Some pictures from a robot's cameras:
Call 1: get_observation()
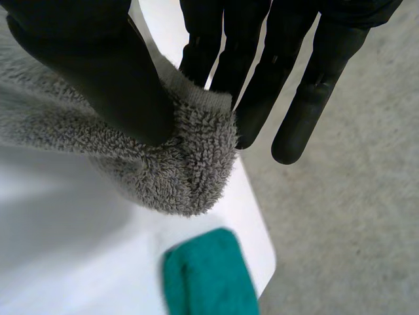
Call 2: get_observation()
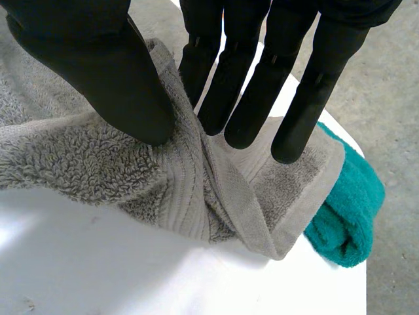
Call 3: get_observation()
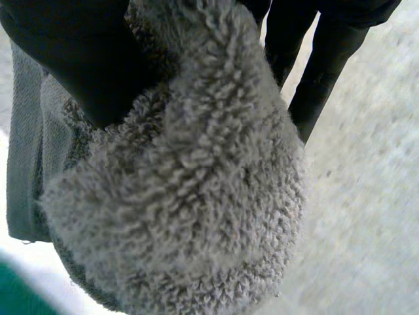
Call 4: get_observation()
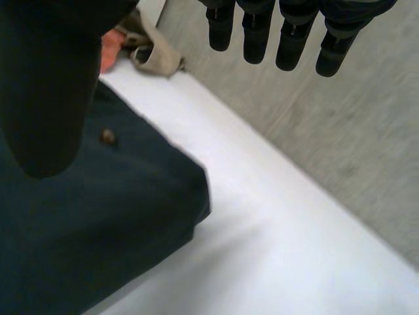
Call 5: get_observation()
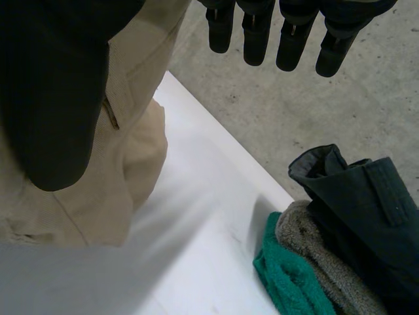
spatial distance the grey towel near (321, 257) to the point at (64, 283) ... 240 millimeters
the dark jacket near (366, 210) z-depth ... 231 millimeters
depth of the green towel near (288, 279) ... 273 millimeters
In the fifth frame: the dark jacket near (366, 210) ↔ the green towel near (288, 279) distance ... 109 millimeters
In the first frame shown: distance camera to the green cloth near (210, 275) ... 394 millimeters
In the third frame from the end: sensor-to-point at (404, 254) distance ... 456 millimeters
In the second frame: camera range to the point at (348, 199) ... 265 millimeters
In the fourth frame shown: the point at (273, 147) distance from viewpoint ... 681 millimeters
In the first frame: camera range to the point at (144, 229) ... 396 millimeters
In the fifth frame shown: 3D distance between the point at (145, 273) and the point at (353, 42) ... 638 millimeters
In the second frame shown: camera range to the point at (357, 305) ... 281 millimeters
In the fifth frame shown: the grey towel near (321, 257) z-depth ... 272 millimeters
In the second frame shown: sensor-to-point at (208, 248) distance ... 209 millimeters
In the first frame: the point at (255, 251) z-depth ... 646 millimeters
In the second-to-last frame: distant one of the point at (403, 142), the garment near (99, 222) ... the point at (403, 142)
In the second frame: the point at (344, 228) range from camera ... 267 millimeters
